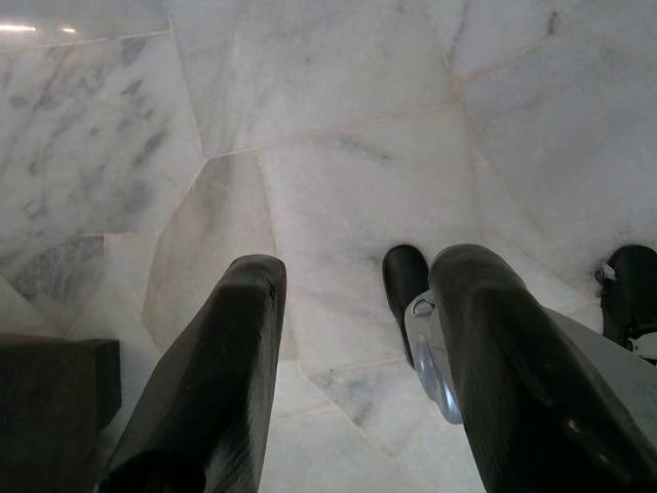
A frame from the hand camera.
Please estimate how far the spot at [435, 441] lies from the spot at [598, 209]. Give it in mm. approx. 422 millimeters
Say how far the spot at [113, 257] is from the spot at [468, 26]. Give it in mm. approx. 670 millimeters
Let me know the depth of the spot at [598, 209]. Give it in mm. approx. 598 millimeters
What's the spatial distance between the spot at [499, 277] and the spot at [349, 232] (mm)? approx. 563 millimeters
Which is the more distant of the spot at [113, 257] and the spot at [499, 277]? the spot at [113, 257]
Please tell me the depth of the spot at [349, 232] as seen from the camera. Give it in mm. approx. 642 millimeters
